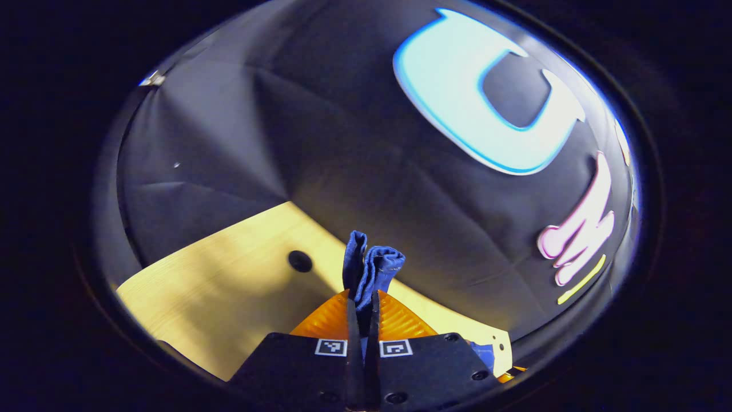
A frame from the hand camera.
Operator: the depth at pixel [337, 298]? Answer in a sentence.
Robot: Pixel [337, 298] lies at roughly 11.8cm from the camera.
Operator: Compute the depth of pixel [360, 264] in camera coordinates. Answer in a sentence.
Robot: Relative to the camera, pixel [360, 264] sits at a depth of 13.8cm.
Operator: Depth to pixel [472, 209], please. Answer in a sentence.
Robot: From the lens, pixel [472, 209] is about 21.4cm away.
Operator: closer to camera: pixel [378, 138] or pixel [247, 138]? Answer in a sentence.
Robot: In the depth comparison of pixel [378, 138] and pixel [247, 138], the closer one is pixel [378, 138].
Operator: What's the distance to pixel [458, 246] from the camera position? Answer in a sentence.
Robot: Measured from the camera, pixel [458, 246] is 25.4cm away.
